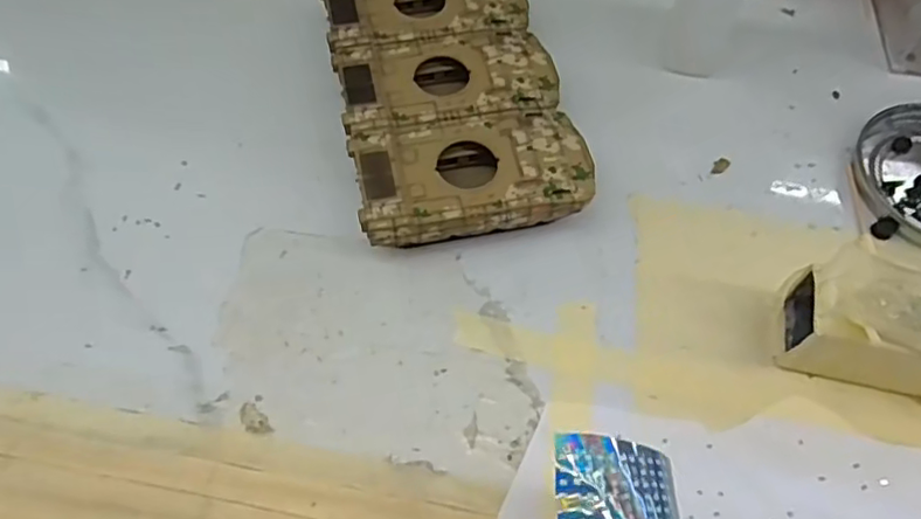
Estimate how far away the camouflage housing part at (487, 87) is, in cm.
31.3
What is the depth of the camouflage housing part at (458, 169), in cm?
28.8
